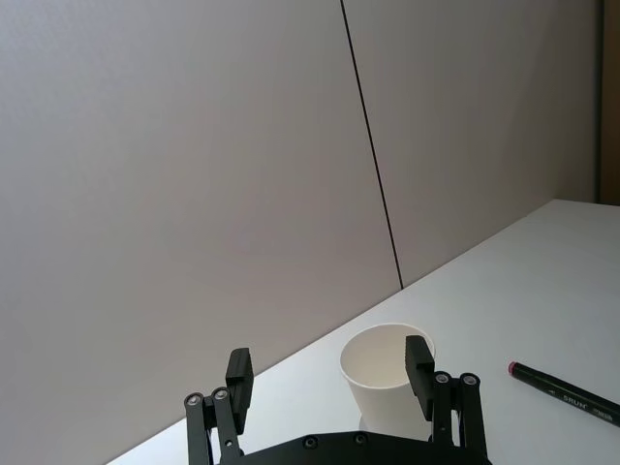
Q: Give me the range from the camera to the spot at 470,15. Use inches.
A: 23 in.
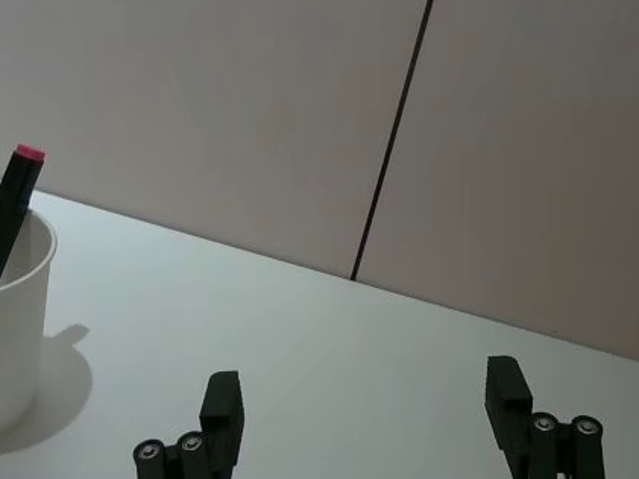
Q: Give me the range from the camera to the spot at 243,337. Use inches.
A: 18 in.
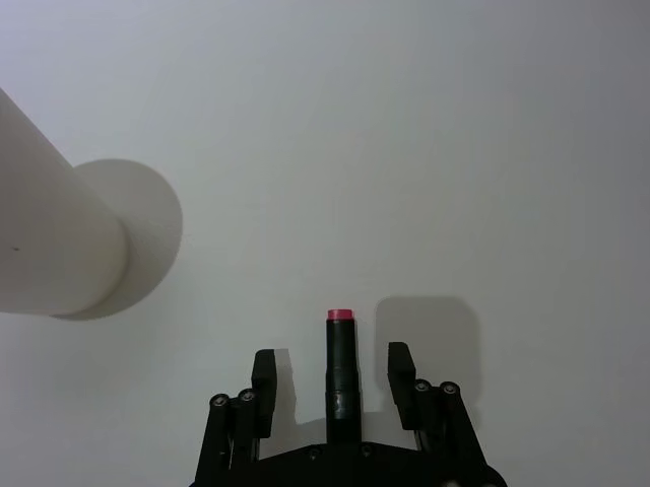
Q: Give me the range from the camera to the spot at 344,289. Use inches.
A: 9 in.
